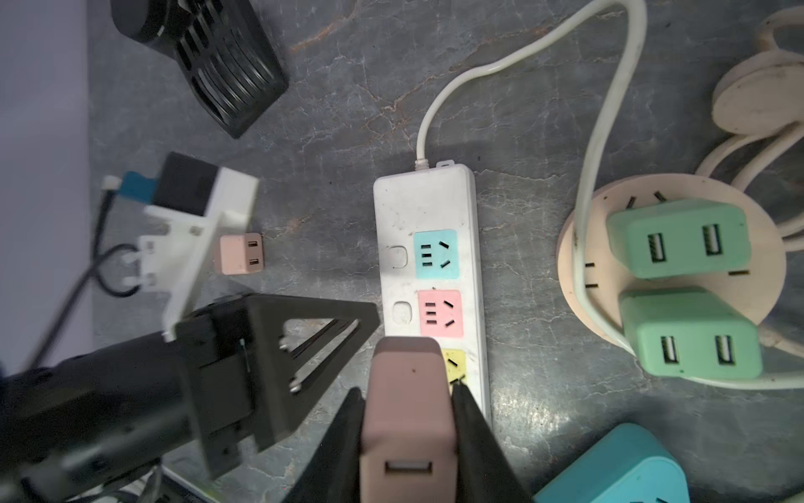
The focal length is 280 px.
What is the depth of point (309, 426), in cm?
30.2
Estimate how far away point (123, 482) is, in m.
0.122
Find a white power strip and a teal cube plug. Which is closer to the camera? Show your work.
White power strip: pixel (425, 206), depth ~ 21.4 cm
Teal cube plug: pixel (691, 338), depth ~ 12.5 cm
Depths: 12.5 < 21.4
Closer: teal cube plug
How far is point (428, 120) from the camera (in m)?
0.229
